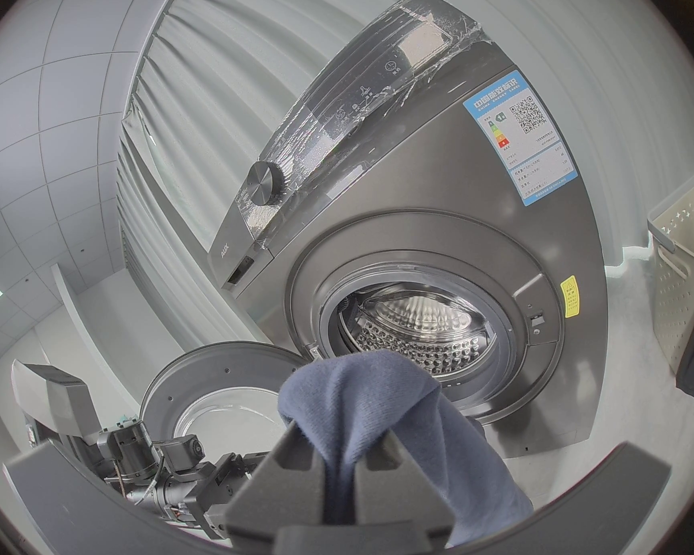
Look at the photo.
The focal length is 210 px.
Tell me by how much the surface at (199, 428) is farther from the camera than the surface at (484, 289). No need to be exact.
0.06 metres

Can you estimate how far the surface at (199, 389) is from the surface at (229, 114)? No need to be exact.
1.18 metres

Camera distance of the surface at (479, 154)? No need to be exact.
0.16 metres

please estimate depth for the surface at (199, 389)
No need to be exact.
0.30 metres

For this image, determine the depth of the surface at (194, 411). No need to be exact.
0.29 metres

